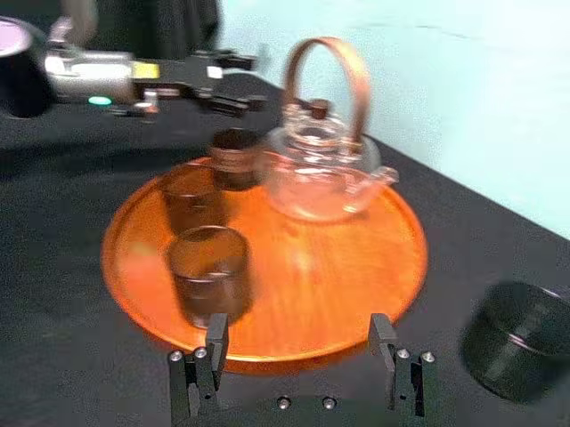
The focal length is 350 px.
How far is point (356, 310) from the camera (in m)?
0.308
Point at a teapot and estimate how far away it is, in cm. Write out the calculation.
Location: (323, 173)
Opposite edges: (292, 53), (341, 218)
Apparent size = sqrt((341 - 292)^2 + (218 - 53)^2) = 172 px
Actual size: about 19.0 cm
Depth = focal length * actual size / apparent size = 350 * 19.0 / 172 = 38.7 cm
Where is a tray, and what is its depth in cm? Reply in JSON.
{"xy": [321, 276], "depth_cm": 33.9}
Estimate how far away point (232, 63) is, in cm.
45.3
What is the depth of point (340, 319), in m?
0.300
